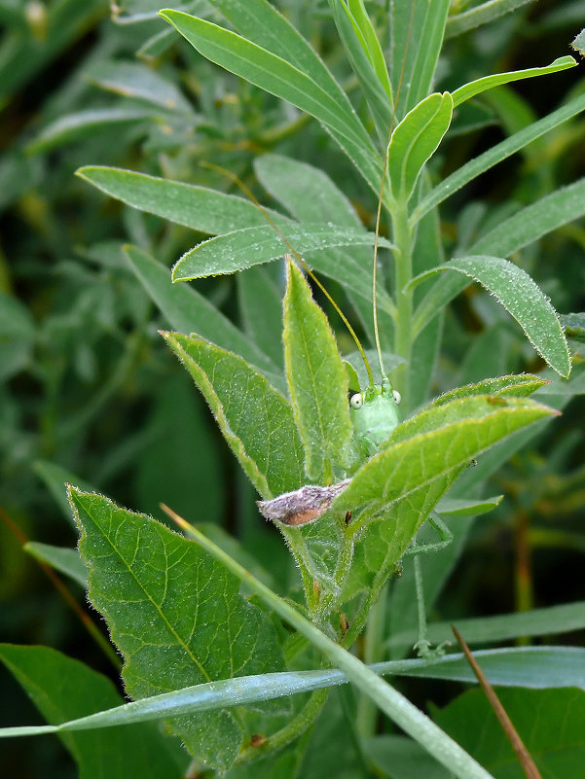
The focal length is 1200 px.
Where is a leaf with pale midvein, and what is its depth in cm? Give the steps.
Position in the image: (172, 617)
Edge pixels: (73, 488), (240, 743)
Apparent size = √((240 - 73)² + (743 - 488)²) = 305 px
Physical size ≈ 3.8 cm
Depth = focal length · physical size / apparent size = 1200 · 3.8 / 305 = 15.0 cm
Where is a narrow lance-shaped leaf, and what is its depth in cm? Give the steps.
Position in the image: (232, 219)
Edge pixels: (80, 169), (389, 300)
Apparent size = √((389 - 80)² + (300 - 169)²) = 336 px
Physical size ≈ 4.6 cm
Depth = focal length · physical size / apparent size = 1200 · 4.6 / 336 = 16.4 cm
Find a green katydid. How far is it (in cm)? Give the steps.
Position in the image: (369, 399)
Edge pixels: (223, 168), (386, 437)
Apparent size = √((386 - 223)² + (437 - 168)²) = 315 px
Physical size ≈ 4.0 cm
Depth = focal length · physical size / apparent size = 1200 · 4.0 / 315 = 15.2 cm
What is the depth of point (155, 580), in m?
0.149
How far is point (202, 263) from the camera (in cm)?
14.8
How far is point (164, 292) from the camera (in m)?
0.182
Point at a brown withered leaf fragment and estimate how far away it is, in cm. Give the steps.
Position in the image: (301, 504)
Edge pixels: (262, 514), (350, 479)
Apparent size = √((350 - 262)² + (514 - 479)²) = 95 px
Physical size ≈ 1.1 cm
Depth = focal length · physical size / apparent size = 1200 · 1.1 / 95 = 13.9 cm
